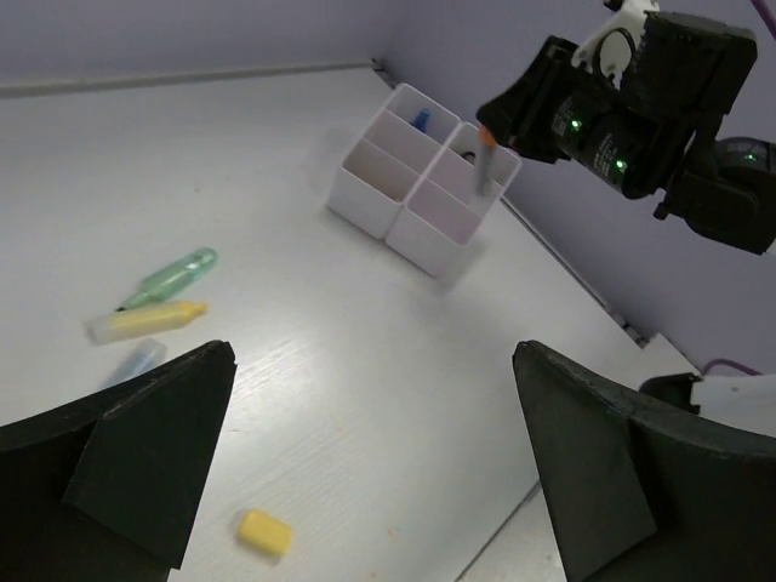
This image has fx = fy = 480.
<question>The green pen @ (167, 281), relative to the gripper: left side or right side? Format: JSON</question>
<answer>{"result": "left"}</answer>
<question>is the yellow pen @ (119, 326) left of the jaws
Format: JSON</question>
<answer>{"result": true}</answer>
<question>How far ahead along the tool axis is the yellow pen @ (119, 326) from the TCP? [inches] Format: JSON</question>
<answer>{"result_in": 6.6}</answer>
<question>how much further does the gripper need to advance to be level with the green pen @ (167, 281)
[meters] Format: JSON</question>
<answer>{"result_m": 0.229}</answer>
